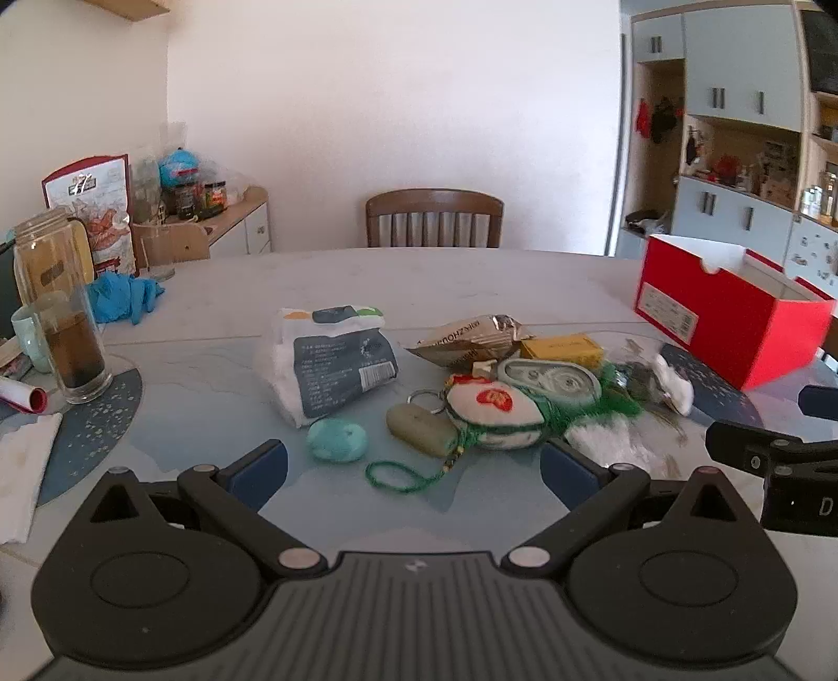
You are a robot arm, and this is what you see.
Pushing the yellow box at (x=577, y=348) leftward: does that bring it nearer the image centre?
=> yes
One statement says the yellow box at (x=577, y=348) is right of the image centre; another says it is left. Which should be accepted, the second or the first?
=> the first
